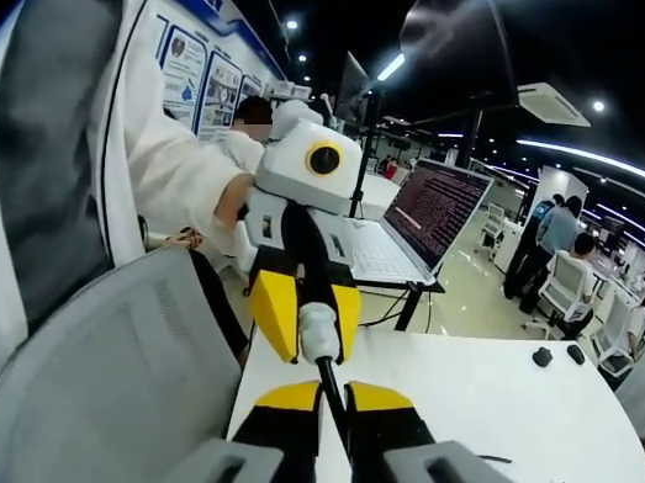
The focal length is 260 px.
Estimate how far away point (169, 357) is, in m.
0.249
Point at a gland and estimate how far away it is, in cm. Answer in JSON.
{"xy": [317, 327], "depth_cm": 12.7}
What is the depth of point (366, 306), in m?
2.046
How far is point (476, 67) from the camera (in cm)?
28.4
